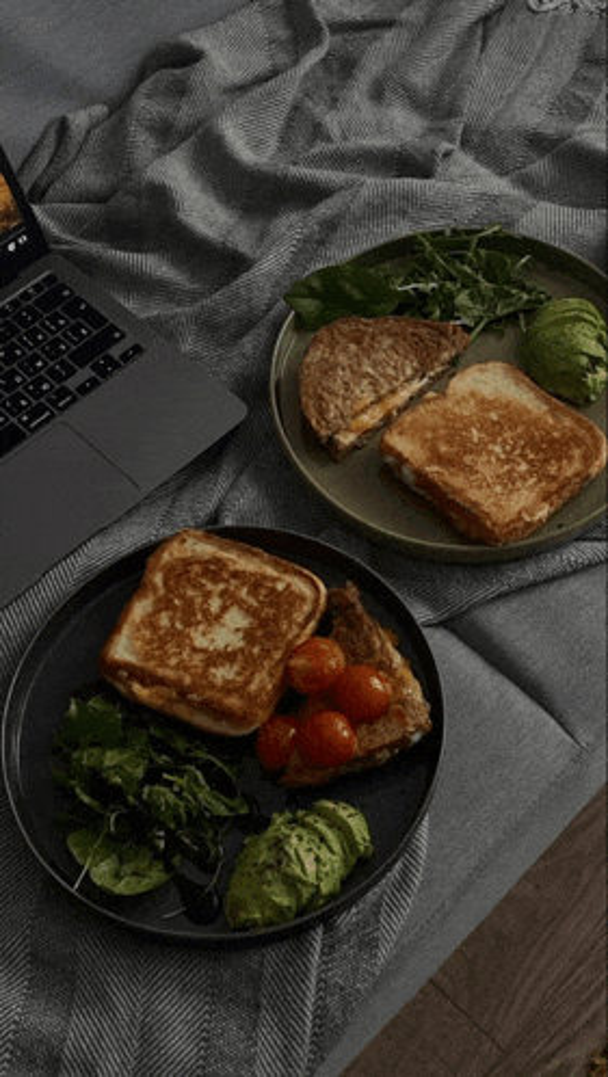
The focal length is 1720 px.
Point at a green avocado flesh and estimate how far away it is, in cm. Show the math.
Location: (295, 863)
Endpoints: (228, 918), (360, 814)
Apparent size = √((360 − 228)² + (918 − 814)²) = 168 px
Physical size ≈ 9.0 cm
Distance = focal length × physical size / apparent size = 1720 × 9.0 / 168 = 92.1 cm
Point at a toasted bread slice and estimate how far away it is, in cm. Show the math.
Location: (213, 632)
Endpoints: (124, 693), (306, 569)
Apparent size = √((306 − 124)² + (693 − 569)²) = 220 px
Physical size ≈ 12.9 cm
Distance = focal length × physical size / apparent size = 1720 × 12.9 / 220 = 100.9 cm
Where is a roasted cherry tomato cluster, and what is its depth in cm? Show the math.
Location: (323, 708)
Endpoints: (278, 768), (353, 667)
Apparent size = √((353 − 278)² + (768 − 667)²) = 126 px
Physical size ≈ 7.1 cm
Distance = focal length × physical size / apparent size = 1720 × 7.1 / 126 = 96.9 cm
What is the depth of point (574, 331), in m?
1.09
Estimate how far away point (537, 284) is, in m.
1.16
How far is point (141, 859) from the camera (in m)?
0.93
